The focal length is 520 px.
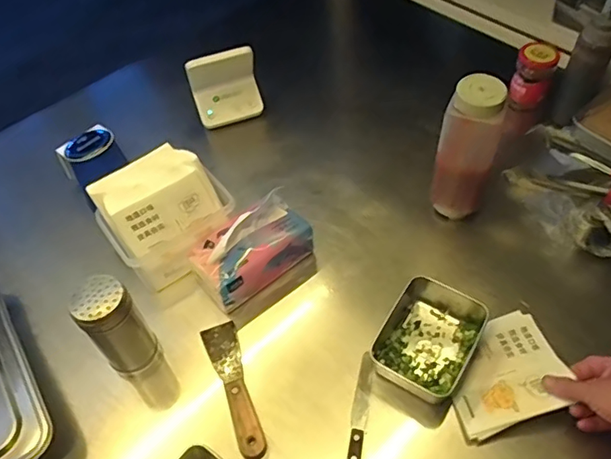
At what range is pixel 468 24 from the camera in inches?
44.81

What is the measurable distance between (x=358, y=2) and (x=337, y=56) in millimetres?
197

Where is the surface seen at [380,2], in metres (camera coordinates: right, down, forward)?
(0.189, -0.569, 1.290)

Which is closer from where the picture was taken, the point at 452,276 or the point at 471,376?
the point at 471,376

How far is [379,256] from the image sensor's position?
2.508 feet

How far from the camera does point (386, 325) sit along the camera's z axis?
2.279 feet

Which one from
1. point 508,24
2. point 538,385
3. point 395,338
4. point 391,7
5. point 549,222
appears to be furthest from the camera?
point 391,7

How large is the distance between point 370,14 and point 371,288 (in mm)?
868

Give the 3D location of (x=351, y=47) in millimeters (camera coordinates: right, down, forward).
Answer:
(129, -503, 1430)

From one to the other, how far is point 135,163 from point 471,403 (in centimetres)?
55.5

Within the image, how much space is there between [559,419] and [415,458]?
0.560ft

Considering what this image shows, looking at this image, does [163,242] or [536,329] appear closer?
[536,329]

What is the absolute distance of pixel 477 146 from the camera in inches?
25.86

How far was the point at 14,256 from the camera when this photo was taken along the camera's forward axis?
82.2cm

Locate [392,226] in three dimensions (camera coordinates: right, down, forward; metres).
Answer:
(0.134, -0.004, 0.796)

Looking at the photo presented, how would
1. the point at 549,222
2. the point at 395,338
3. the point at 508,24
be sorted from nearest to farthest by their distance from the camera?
the point at 395,338 < the point at 549,222 < the point at 508,24

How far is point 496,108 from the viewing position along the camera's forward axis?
2.038ft

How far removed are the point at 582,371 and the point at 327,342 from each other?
31.5cm

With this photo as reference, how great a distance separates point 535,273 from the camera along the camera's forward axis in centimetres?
75.1

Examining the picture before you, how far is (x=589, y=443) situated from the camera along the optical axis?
548 millimetres

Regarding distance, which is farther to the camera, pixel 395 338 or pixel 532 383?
pixel 395 338

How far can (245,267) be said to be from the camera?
0.700 meters

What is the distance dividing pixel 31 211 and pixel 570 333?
861mm
